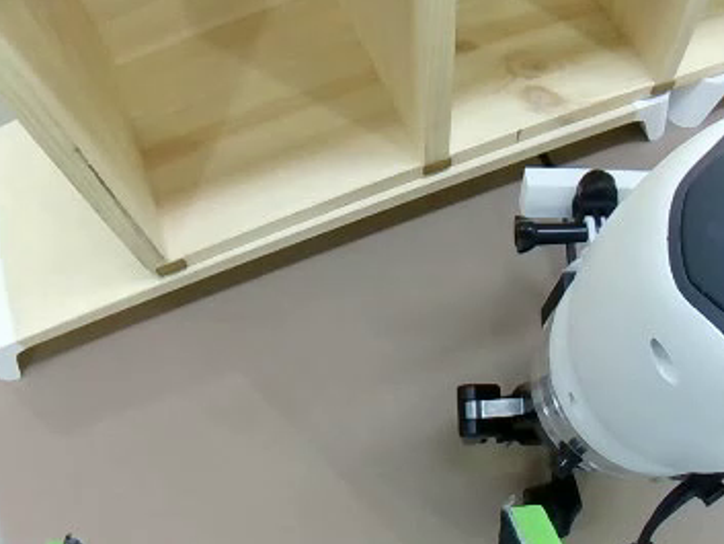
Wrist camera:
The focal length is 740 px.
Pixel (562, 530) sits 452mm from the camera.
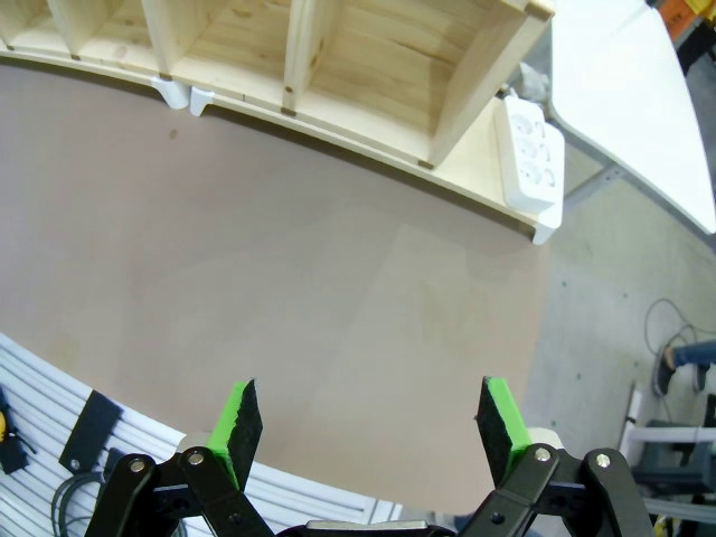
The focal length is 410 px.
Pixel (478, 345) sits 530mm from the camera.
